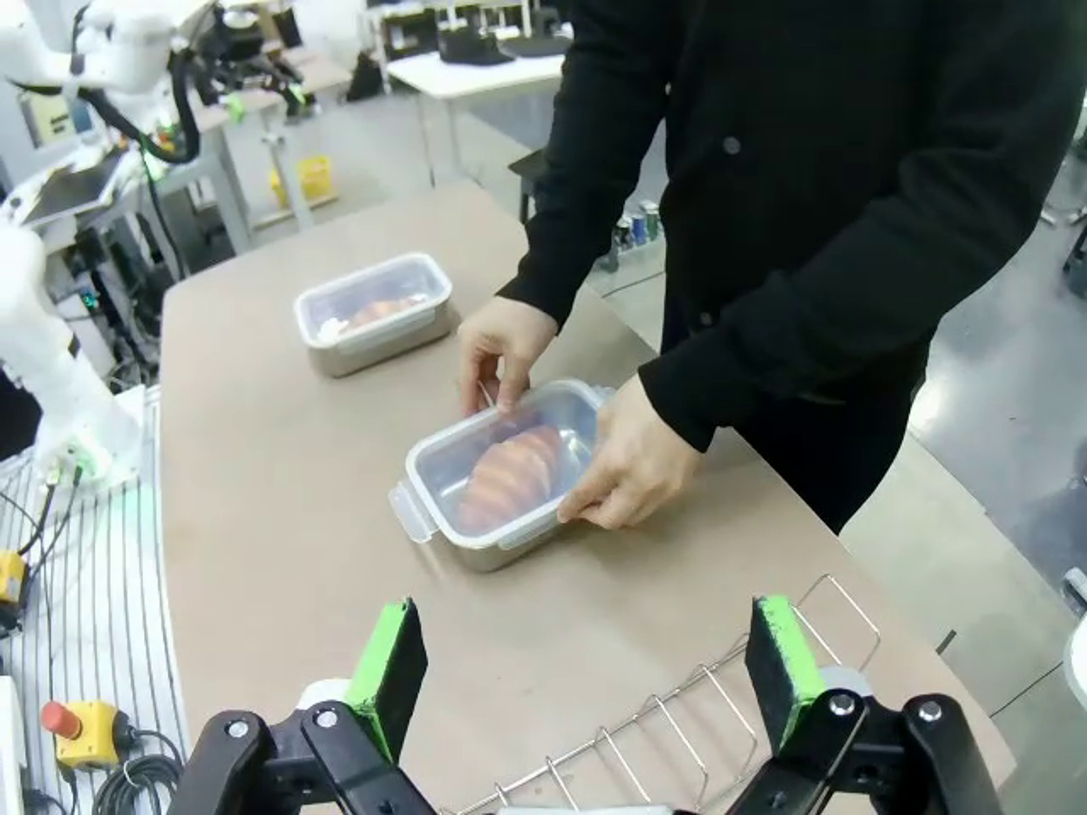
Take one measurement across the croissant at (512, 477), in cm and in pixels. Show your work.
Real size ≈ 9.8 cm
Edge pixels: (461, 503), (557, 455)
Size in the image = √((557 − 461)² + (503 − 455)²) = 107 px
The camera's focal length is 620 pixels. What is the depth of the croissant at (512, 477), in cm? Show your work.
Depth = focal length × real size / size in the image = 620 × 9.8 / 107 = 56.8 cm
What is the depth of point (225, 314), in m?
0.85
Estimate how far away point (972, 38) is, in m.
0.29
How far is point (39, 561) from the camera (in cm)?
70.3
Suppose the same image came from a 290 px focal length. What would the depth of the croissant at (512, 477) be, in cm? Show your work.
Depth = focal length × real size / size in the image = 290 × 9.8 / 107 = 26.6 cm
